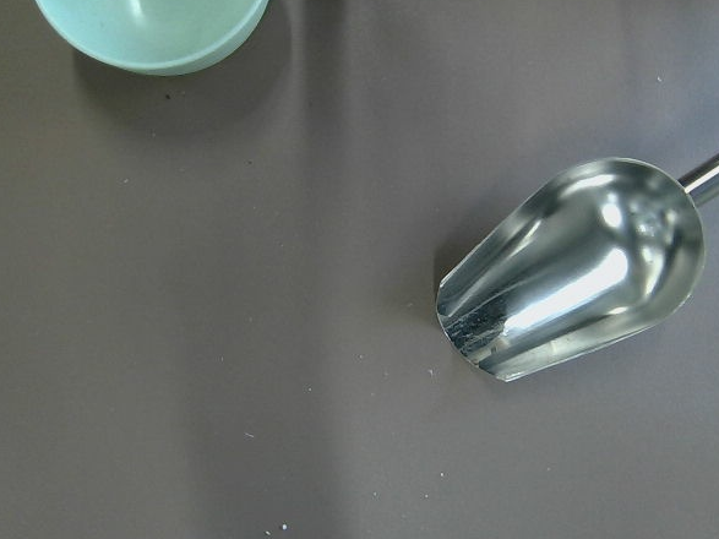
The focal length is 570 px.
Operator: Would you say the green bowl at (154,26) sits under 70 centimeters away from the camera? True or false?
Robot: True.
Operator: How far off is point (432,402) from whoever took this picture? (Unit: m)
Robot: Close to 0.347 meters.
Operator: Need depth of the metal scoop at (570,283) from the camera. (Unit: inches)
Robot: It's roughly 12.6 inches from the lens.
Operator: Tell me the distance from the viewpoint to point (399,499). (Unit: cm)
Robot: Maybe 34.8 centimeters.
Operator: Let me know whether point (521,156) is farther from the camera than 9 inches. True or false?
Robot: True.
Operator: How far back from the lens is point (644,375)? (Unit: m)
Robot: Roughly 0.344 meters from the viewpoint.
